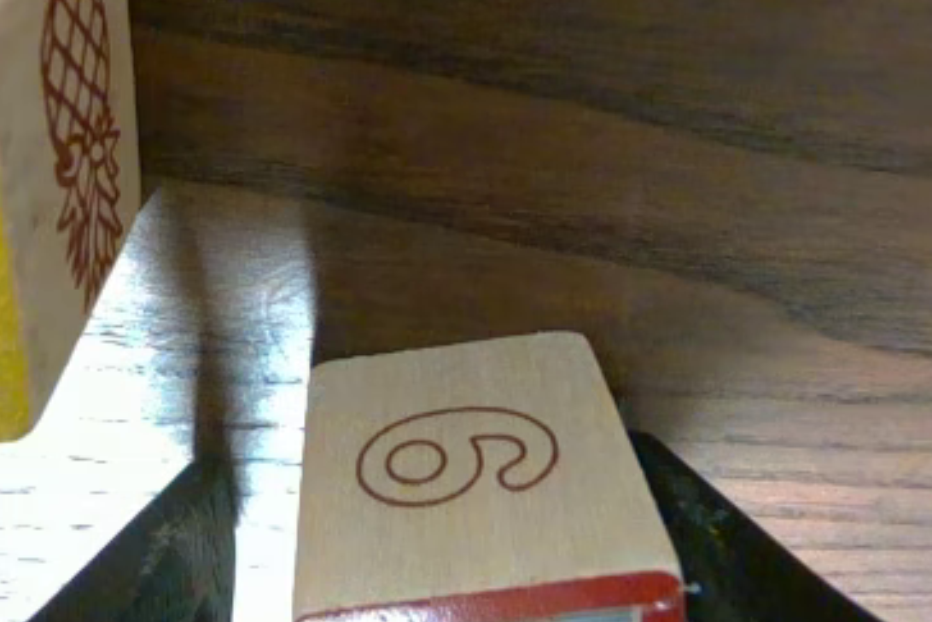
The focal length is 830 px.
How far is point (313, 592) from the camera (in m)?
0.063
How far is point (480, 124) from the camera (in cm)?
7.7
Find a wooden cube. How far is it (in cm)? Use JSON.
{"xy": [490, 566], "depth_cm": 6.3}
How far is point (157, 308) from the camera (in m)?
0.084
